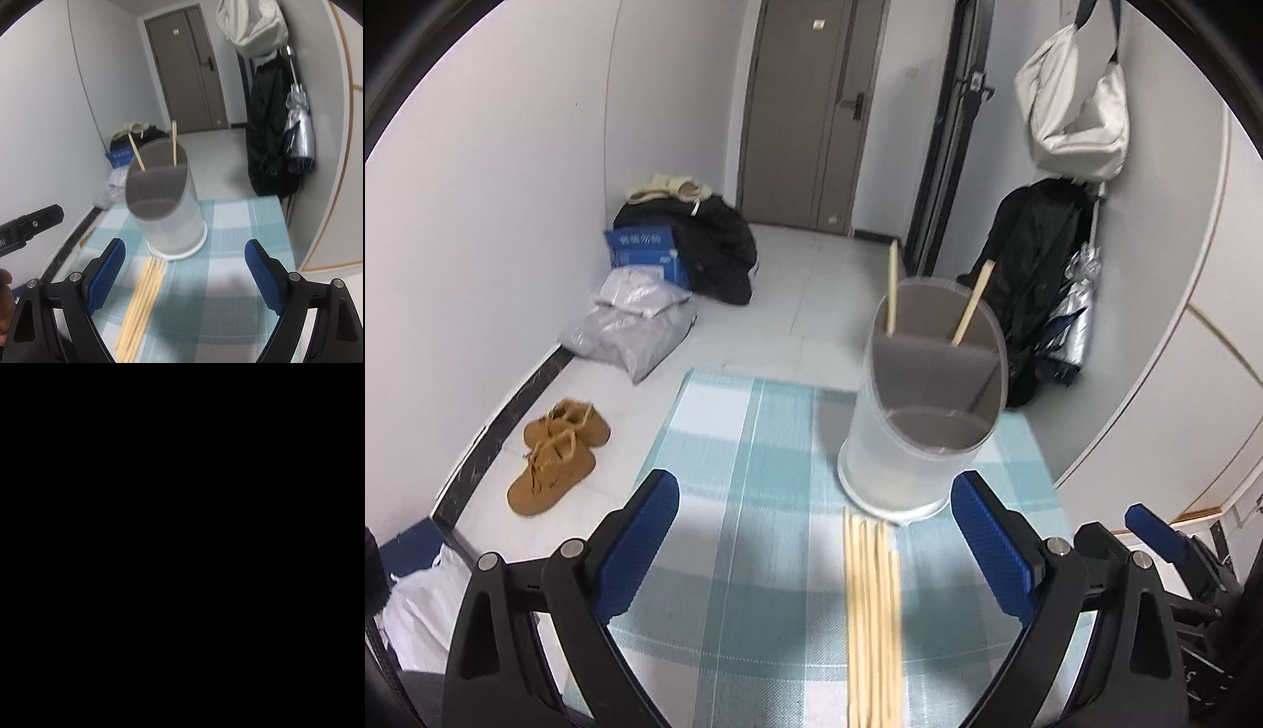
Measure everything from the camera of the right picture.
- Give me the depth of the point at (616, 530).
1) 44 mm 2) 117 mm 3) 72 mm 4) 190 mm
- 3
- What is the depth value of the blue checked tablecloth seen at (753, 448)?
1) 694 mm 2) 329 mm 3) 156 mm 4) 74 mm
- 2
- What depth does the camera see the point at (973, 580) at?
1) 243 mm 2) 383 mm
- 1
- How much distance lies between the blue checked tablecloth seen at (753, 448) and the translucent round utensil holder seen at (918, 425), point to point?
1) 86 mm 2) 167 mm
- 2
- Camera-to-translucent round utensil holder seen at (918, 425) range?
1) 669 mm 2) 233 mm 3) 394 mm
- 2
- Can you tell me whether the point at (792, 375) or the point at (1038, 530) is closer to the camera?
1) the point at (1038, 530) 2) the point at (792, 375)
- 1
